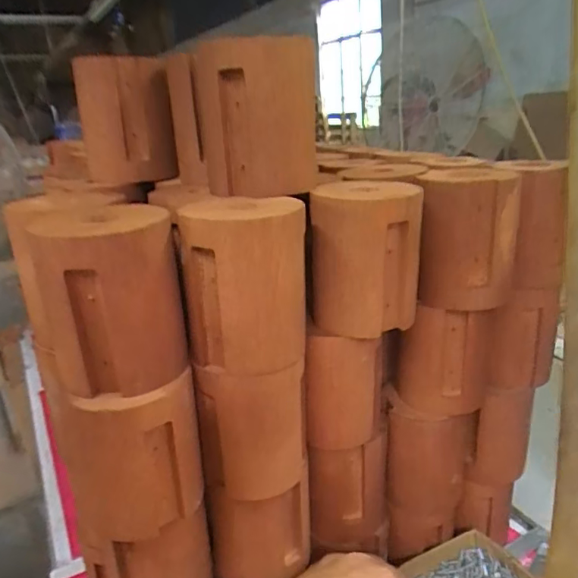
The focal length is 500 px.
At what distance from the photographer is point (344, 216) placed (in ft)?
1.089

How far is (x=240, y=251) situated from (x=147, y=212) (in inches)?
2.73

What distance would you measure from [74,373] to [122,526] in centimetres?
10.4

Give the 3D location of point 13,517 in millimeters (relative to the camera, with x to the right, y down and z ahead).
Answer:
(-795, 660, 1451)

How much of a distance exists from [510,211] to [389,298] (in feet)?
0.357

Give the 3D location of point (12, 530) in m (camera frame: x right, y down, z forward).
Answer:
(-0.788, 0.689, 1.434)

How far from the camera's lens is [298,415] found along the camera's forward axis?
1.138 ft

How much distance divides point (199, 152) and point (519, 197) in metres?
0.252

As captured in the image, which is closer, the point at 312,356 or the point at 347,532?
the point at 312,356

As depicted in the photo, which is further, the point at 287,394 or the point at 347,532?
the point at 347,532

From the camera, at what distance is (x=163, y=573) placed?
0.363m

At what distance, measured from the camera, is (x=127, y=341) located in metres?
0.289

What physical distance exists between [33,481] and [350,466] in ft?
4.760

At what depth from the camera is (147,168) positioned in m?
0.443

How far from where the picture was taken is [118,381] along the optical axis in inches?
11.79

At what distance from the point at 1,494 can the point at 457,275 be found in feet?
5.340

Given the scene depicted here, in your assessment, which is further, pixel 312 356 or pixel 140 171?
pixel 140 171

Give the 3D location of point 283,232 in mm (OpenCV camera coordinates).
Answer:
(-3, -34, 300)

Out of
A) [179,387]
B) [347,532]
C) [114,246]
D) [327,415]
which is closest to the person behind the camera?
[114,246]

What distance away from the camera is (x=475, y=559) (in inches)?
18.59

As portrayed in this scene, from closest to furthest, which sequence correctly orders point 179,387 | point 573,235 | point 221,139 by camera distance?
point 573,235 < point 179,387 < point 221,139

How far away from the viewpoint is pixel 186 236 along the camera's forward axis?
30.0 cm

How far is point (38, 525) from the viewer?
4.704 ft
